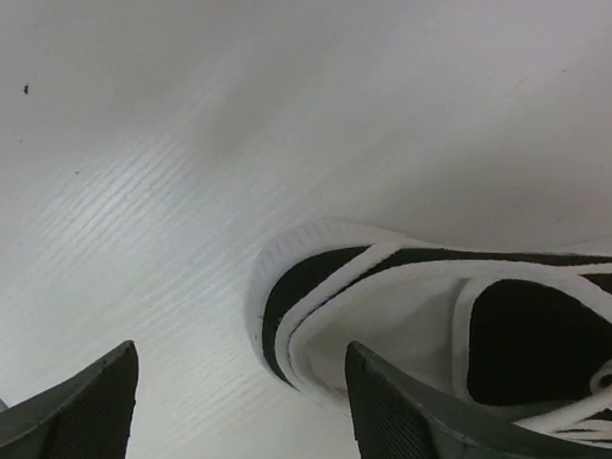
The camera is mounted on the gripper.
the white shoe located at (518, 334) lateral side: right
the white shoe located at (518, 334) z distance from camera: 19 centimetres
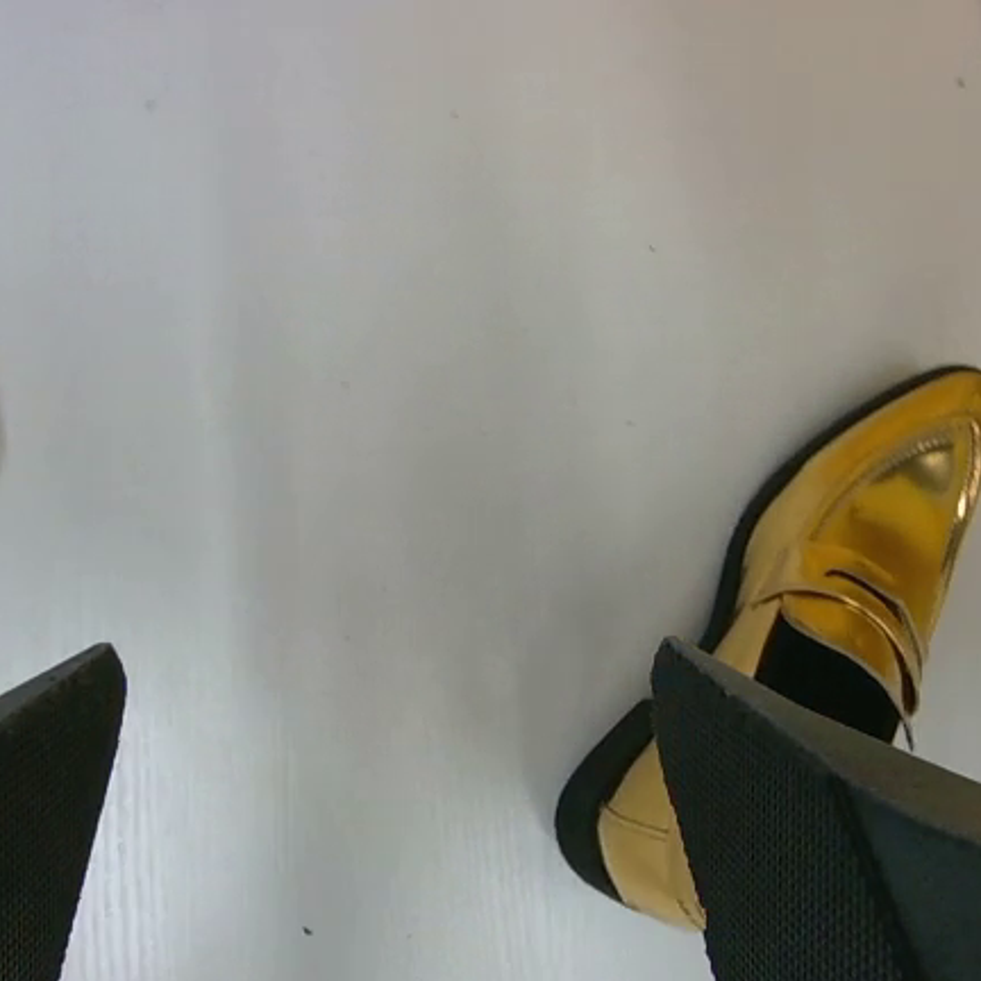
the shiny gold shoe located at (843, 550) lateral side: right
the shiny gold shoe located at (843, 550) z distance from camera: 37 centimetres
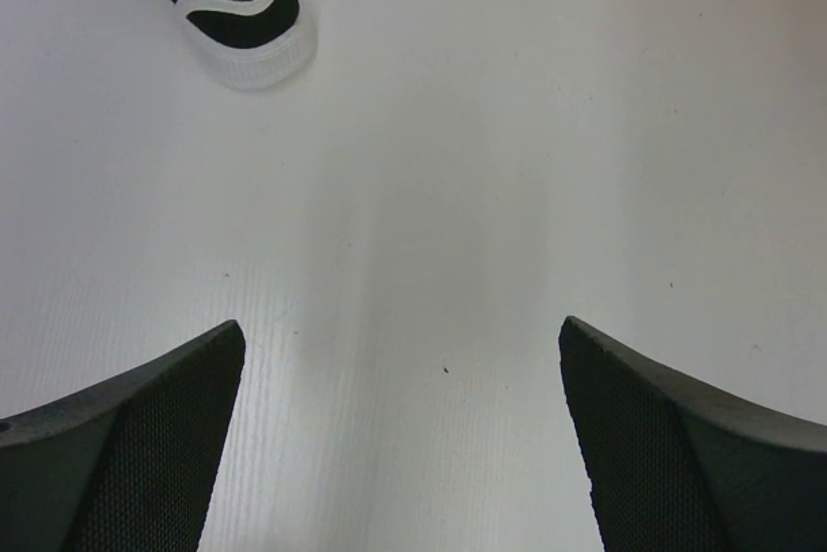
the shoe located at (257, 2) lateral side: left
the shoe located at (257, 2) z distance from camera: 30 centimetres
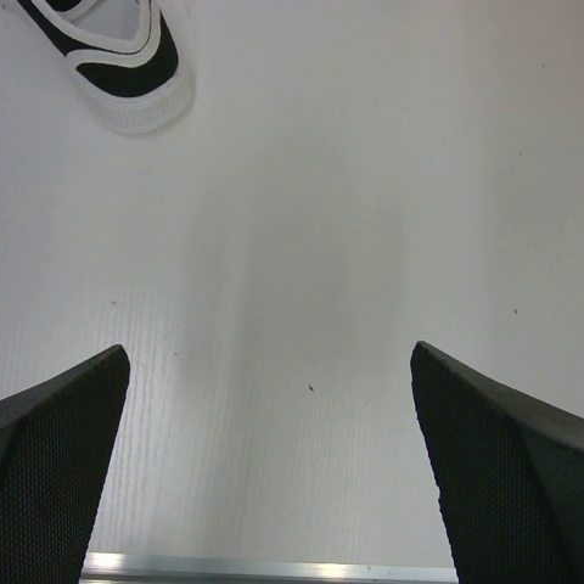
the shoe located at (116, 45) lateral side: left
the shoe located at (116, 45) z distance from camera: 29 centimetres
